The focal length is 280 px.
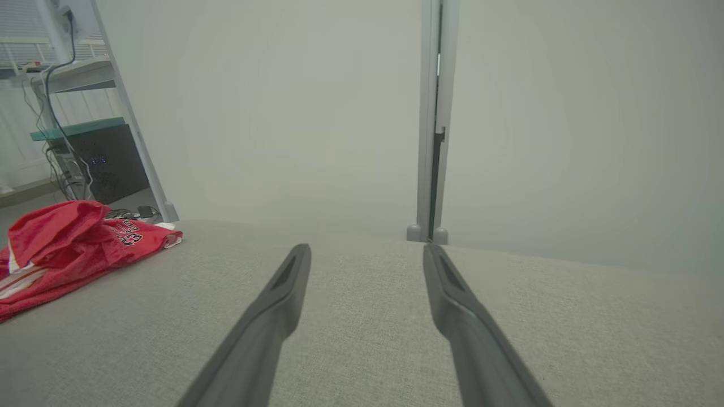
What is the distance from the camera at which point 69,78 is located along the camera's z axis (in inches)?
46.69

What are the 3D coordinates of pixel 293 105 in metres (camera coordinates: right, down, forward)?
(-0.183, -0.326, 0.747)

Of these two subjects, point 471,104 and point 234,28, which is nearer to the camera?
point 471,104

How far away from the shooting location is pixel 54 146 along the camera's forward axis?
1646 millimetres

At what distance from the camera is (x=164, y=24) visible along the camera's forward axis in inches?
29.67

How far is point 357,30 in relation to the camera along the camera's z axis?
2.021 ft

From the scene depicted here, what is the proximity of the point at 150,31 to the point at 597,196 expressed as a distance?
1.25 metres

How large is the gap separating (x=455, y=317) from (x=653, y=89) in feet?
2.34

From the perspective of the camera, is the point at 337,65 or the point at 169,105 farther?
the point at 169,105

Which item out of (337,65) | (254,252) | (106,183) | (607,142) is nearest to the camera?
(254,252)

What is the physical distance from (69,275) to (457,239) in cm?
77.6

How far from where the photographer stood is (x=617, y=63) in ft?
1.60

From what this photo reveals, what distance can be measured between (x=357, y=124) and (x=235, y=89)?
0.37m

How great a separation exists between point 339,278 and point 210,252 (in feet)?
0.79

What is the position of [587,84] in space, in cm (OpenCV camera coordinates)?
(43.7, -27.5, 52.0)

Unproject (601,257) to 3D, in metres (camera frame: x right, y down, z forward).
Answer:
(0.576, 0.074, 0.653)

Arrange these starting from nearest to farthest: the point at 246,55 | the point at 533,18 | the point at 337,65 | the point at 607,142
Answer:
1. the point at 533,18
2. the point at 607,142
3. the point at 337,65
4. the point at 246,55

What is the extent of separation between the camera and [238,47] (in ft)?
2.37

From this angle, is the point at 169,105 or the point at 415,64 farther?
the point at 169,105

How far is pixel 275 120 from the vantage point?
783 millimetres

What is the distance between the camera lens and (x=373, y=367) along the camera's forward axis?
24.9 centimetres

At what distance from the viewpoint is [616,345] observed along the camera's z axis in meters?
0.26

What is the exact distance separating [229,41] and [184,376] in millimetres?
804
